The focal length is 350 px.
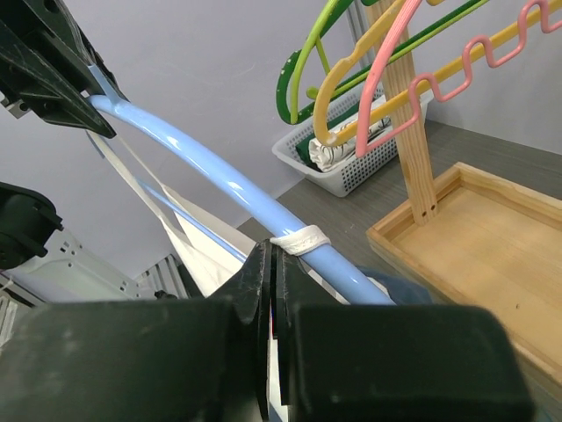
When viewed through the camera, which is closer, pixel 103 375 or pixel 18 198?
pixel 103 375

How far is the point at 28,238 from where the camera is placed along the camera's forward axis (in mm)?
430

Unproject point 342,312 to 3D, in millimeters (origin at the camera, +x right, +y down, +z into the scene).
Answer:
(6, 10, 34)

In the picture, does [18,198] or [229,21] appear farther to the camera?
[229,21]

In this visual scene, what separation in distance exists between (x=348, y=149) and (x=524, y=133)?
1.156 ft

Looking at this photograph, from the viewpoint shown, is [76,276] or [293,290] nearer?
[293,290]

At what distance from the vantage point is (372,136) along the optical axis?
81.2cm

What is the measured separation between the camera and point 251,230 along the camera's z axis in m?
0.860

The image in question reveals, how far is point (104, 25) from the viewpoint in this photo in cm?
64.0

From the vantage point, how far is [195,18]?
70.7cm

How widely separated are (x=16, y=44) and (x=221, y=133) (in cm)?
63.7

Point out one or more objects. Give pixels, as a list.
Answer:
- white mesh basket (351, 149)

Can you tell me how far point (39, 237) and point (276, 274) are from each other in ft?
1.495

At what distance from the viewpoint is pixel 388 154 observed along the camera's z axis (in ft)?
2.638

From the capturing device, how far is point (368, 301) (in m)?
0.121

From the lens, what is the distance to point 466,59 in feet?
0.862

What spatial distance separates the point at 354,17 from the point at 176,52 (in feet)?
1.468

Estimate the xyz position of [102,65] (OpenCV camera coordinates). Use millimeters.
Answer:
(-140, -113, 265)
